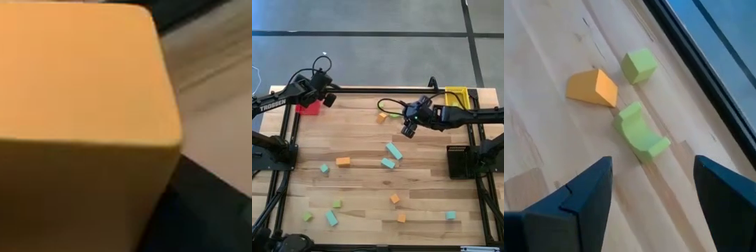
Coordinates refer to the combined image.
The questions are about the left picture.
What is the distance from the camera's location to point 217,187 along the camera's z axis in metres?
0.088

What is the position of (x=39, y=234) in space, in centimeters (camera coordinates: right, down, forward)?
(-1.4, 1.8, 9.0)

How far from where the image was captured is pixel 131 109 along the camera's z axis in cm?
8.0

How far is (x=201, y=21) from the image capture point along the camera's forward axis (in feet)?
0.784

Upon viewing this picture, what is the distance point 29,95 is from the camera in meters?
0.078

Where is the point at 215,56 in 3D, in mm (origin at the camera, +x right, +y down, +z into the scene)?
(35, -29, 234)

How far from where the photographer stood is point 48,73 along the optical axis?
0.267 feet

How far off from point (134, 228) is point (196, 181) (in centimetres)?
1.3

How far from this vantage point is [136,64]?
87 millimetres

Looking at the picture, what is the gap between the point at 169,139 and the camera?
7.9 centimetres

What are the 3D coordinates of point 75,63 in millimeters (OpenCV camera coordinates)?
(-8, -10, 84)

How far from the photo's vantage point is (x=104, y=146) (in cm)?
7.6

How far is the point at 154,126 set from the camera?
0.079 m
